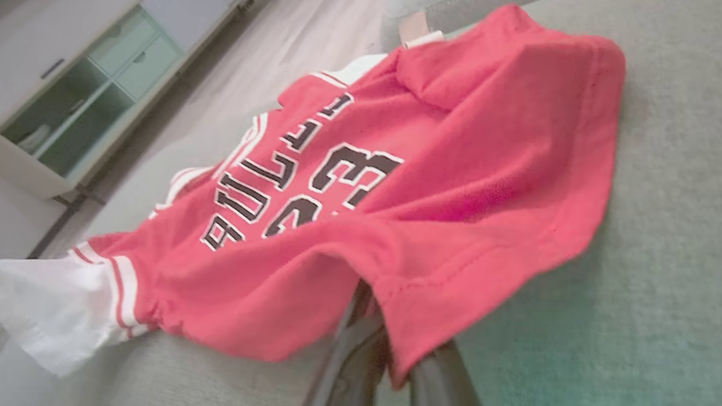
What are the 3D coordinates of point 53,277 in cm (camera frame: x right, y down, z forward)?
(-21.8, 5.3, 27.9)

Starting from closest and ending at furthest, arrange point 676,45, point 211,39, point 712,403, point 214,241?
point 712,403, point 676,45, point 214,241, point 211,39

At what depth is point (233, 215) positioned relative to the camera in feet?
0.98

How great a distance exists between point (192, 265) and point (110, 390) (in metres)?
0.12

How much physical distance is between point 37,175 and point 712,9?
2370 millimetres

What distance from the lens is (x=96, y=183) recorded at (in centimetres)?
217.6

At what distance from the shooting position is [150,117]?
259.8 cm

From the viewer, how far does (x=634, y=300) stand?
121mm

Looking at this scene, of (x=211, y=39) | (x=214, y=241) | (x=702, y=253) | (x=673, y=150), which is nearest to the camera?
(x=702, y=253)

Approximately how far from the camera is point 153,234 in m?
0.33

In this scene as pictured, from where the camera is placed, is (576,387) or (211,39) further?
(211,39)

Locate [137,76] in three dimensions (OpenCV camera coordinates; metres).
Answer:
(-1.167, -0.658, 2.147)

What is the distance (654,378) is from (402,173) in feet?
0.39

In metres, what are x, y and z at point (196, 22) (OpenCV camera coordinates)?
(-0.982, -1.081, 2.472)

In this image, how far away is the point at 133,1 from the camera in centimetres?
216.5

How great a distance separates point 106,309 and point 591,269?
0.30 meters

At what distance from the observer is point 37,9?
2091mm

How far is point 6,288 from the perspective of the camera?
0.852 feet

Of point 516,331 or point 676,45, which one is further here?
point 676,45

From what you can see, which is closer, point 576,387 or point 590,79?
point 576,387

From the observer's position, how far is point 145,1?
2.21m

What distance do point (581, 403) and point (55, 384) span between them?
15.33 inches

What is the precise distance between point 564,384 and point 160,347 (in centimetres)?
24.5
